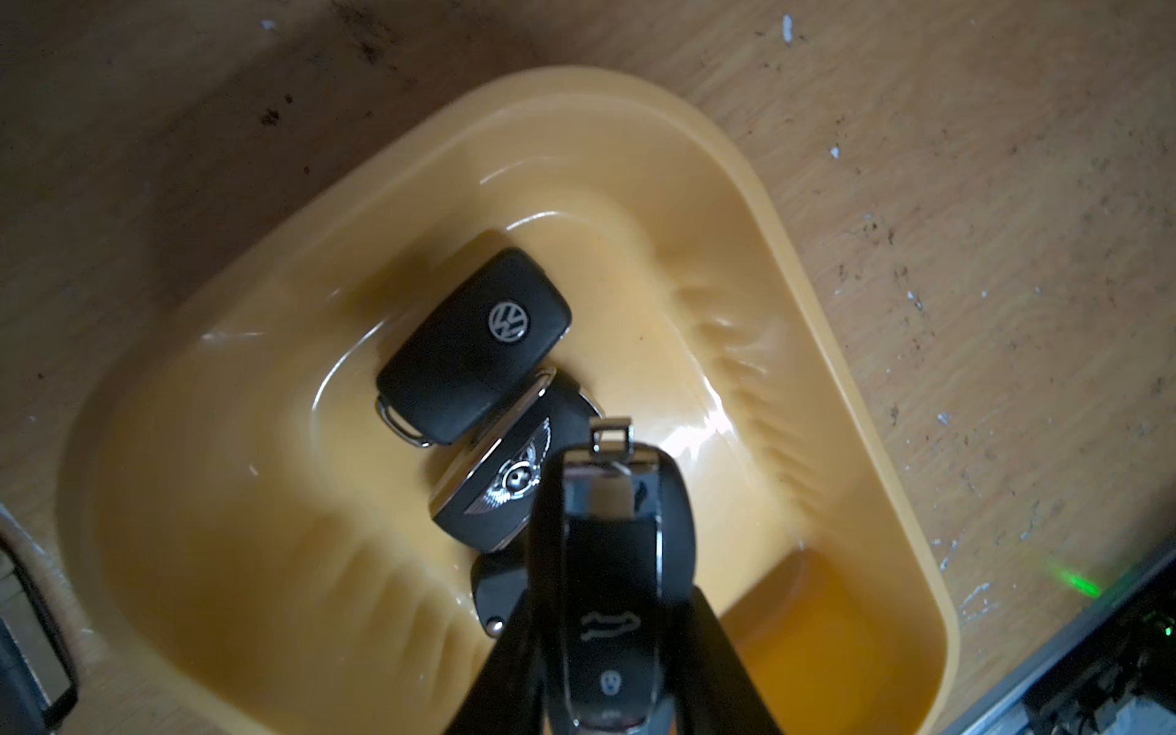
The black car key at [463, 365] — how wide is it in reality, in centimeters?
3.5 cm.
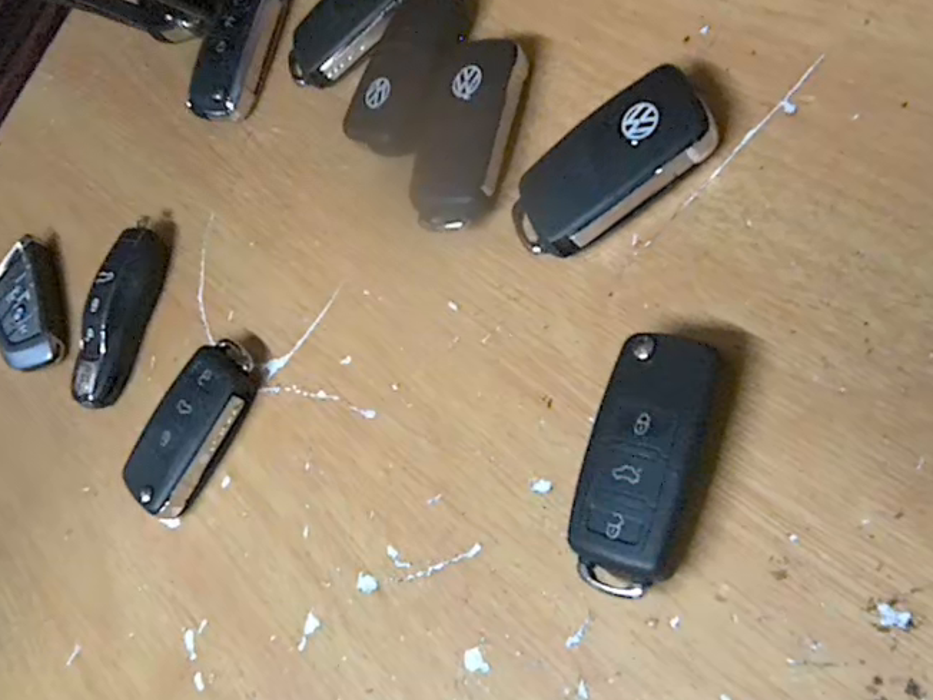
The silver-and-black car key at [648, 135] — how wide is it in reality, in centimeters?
3.5 cm.
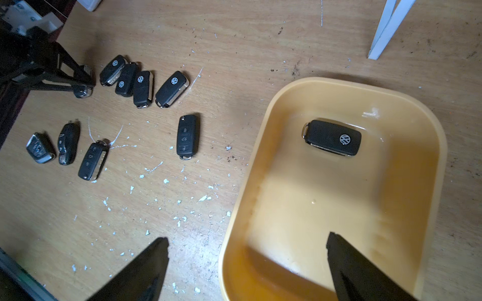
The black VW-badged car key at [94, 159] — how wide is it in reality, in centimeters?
3.7 cm.
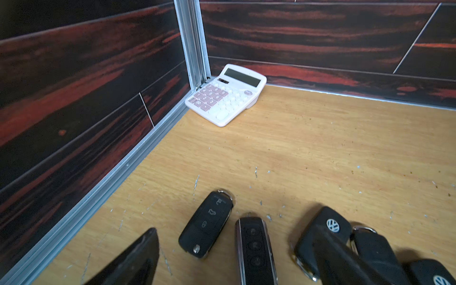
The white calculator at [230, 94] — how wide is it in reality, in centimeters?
14.6 cm.
